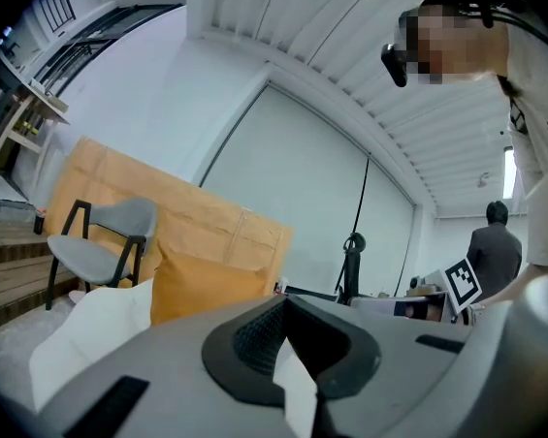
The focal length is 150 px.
What's farther from the viewpoint: the spot at x=313, y=261 or the cushion at x=208, y=273?
Options: the spot at x=313, y=261 | the cushion at x=208, y=273
the spot at x=313, y=261
Checking: how far is the spot at x=392, y=242 from my camera right now?
Options: 12 ft | 6 ft
6 ft
Tell me how much more distant the spot at x=299, y=98 is than the spot at x=179, y=163.
Options: 1 ft | 2 ft | 4 ft
2 ft
